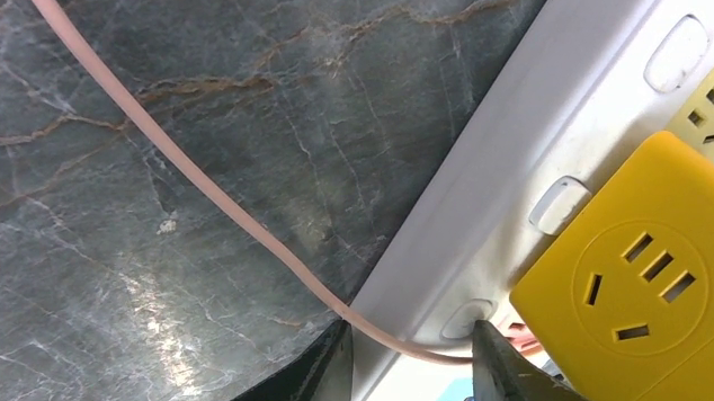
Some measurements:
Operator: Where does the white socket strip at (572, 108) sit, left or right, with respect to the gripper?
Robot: Right.
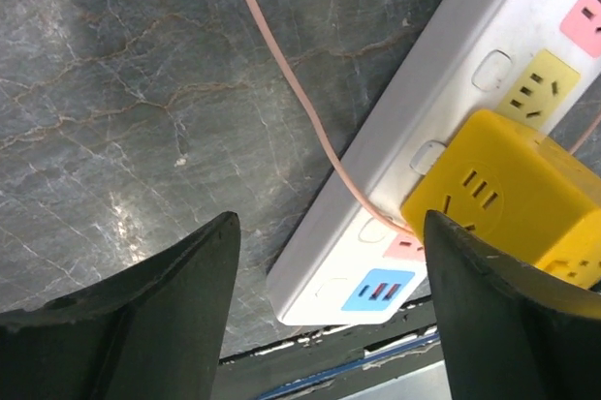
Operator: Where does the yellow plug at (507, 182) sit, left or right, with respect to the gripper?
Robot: Right.
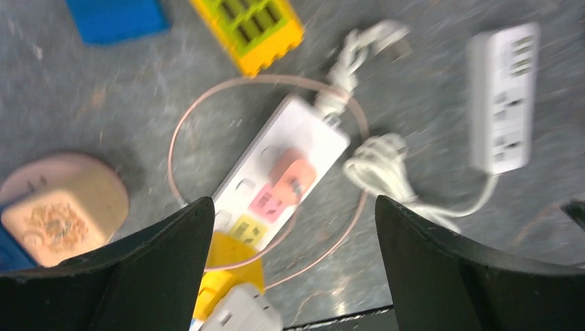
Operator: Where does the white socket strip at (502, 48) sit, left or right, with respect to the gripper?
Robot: Right.
